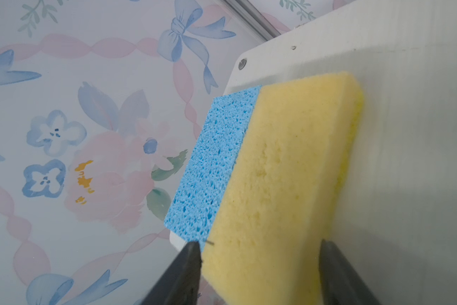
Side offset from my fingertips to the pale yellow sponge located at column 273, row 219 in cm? Roughly 0.8 cm to the right.
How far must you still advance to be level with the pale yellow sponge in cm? Approximately 2.1 cm.
